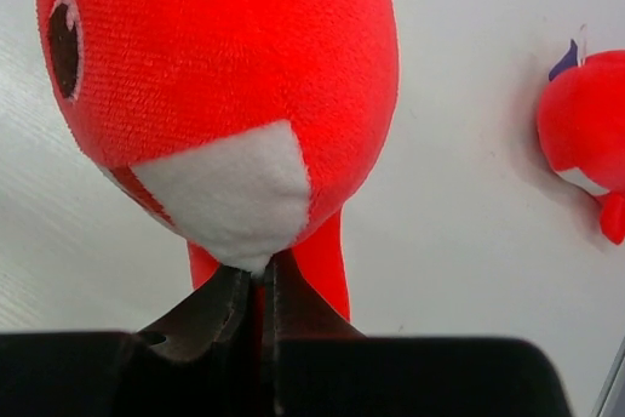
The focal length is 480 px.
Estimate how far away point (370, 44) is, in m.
0.098
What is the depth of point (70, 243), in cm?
34.1
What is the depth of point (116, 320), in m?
0.342
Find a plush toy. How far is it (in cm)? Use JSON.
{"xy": [601, 108], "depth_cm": 35.7}
